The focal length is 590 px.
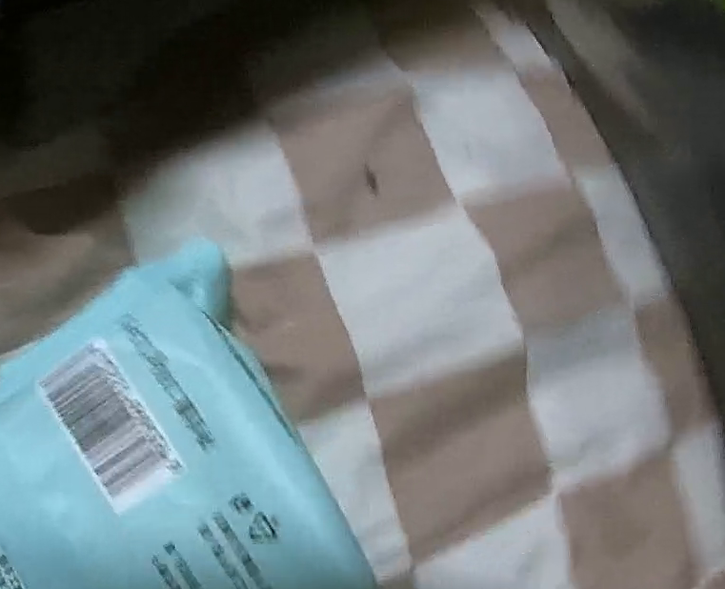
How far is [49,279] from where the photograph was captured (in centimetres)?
11.4

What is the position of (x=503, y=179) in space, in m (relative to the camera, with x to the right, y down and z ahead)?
(0.036, -0.029, 0.142)

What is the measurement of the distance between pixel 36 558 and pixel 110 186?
82 mm

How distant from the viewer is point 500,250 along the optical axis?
0.443 ft

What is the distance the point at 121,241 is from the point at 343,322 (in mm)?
51

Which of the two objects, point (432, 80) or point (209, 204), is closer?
point (209, 204)

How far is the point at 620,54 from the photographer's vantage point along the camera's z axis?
0.16 metres

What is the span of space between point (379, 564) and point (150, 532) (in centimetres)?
4.6

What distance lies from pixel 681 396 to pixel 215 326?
11.7 cm

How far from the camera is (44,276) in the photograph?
11.4cm

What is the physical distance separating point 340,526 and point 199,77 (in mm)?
108

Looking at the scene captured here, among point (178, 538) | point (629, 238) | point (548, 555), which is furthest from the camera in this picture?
point (629, 238)

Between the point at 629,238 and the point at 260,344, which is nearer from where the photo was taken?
the point at 260,344

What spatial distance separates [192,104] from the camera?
0.434 ft

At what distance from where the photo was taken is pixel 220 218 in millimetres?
125

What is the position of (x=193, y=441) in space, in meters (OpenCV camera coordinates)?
(-0.031, 0.027, 0.101)

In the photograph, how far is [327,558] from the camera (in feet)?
0.32

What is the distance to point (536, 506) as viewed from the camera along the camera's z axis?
11.9 cm

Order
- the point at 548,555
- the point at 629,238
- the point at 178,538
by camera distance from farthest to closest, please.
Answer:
the point at 629,238 → the point at 548,555 → the point at 178,538

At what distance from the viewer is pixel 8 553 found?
88 millimetres

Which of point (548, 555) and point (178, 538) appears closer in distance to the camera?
point (178, 538)

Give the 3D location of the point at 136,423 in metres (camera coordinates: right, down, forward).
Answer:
(-0.042, 0.023, 0.101)

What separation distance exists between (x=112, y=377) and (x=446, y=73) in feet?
0.38
